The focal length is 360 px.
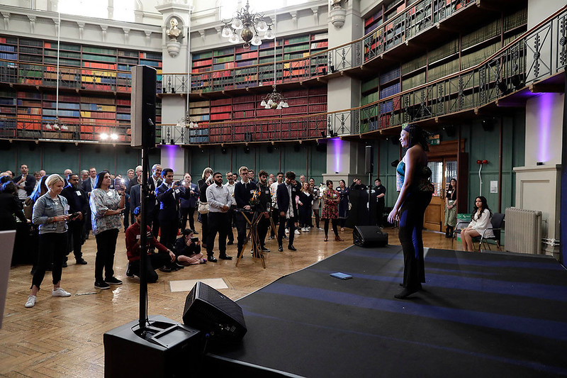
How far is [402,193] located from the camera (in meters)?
2.78

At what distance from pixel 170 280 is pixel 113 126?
1123cm

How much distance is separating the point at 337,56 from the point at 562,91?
7.42 meters

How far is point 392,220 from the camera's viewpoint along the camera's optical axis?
2.77 metres

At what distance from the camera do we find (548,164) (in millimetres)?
5238

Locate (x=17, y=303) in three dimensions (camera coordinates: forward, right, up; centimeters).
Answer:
(336, -252, -109)

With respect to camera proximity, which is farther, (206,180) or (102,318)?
(206,180)

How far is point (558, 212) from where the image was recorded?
15.9ft

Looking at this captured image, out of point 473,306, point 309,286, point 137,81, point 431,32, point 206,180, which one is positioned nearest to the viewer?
point 137,81

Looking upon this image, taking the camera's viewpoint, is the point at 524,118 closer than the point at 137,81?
No

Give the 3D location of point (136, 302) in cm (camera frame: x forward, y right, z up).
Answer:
(344, -142, -110)

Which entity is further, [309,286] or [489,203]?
[489,203]

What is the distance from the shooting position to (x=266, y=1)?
13234mm

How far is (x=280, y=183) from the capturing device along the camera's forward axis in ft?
21.5

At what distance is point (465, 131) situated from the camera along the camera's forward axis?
809 centimetres

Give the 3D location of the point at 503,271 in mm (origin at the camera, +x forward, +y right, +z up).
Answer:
(3643, 2256, -850)

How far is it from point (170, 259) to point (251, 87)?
9257 mm

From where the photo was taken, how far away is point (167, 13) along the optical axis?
45.2ft

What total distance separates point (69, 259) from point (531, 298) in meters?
5.92

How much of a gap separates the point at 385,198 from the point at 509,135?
14.1 feet

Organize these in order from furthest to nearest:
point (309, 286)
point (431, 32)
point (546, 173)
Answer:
point (431, 32) > point (546, 173) > point (309, 286)

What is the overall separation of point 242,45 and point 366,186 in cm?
718

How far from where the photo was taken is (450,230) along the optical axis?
7.91 meters
